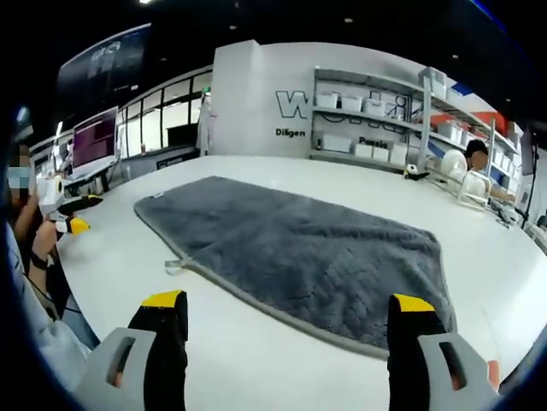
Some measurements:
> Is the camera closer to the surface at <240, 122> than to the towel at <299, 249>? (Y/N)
N
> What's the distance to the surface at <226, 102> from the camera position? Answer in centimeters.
236.6 cm
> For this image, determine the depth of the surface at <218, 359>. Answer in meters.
0.115 m
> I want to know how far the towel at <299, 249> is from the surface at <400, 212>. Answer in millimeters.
347 mm
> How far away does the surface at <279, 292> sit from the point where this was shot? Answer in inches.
7.5 in
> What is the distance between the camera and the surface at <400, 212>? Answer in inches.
16.9 in
